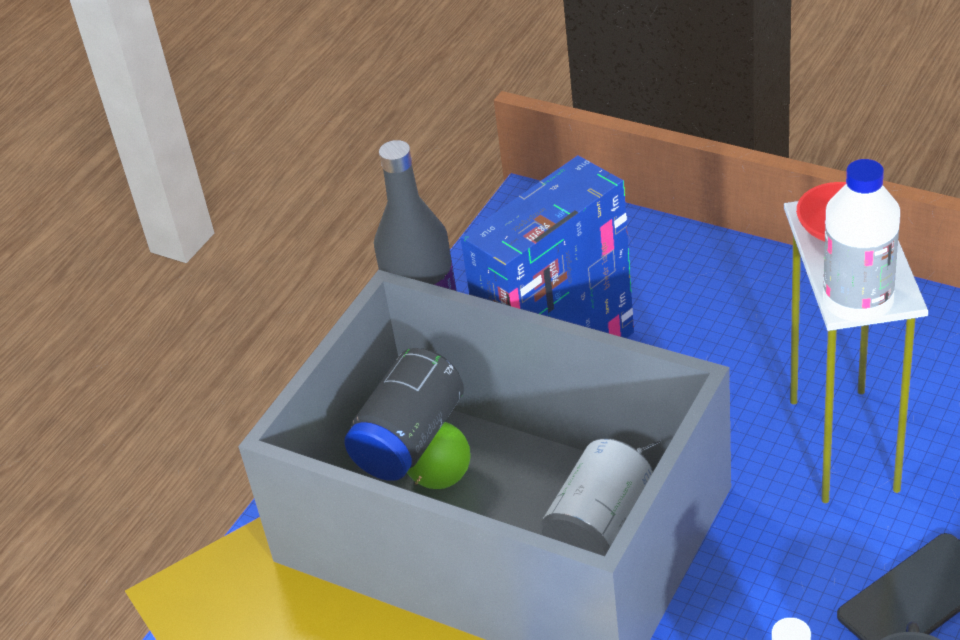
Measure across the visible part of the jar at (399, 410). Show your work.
True size ≈ 7.1 cm
Edge pixels: (374, 392), (434, 435)
Size in pixels = √((434 − 374)² + (435 − 392)²) = 74 px
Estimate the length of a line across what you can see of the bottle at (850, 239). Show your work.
True size ≈ 6.0 cm
Edge pixels: (825, 238), (897, 242)
Size in pixels = √((897 − 825)² + (242 − 238)²) = 72 px
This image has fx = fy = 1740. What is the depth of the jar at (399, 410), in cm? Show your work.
Depth = focal length × true size ÷ size in pixels = 1740 × 7.1 ÷ 74 = 166.9 cm
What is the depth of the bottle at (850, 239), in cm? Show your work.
Depth = focal length × true size ÷ size in pixels = 1740 × 6.0 ÷ 72 = 145.0 cm
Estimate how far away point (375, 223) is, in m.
3.409
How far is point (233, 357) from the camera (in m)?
3.176
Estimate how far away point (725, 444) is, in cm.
166.6
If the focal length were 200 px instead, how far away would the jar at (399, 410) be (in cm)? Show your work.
Depth = focal length × true size ÷ size in pixels = 200 × 7.1 ÷ 74 = 19.2 cm
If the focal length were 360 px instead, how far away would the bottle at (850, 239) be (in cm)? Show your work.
Depth = focal length × true size ÷ size in pixels = 360 × 6.0 ÷ 72 = 30.0 cm
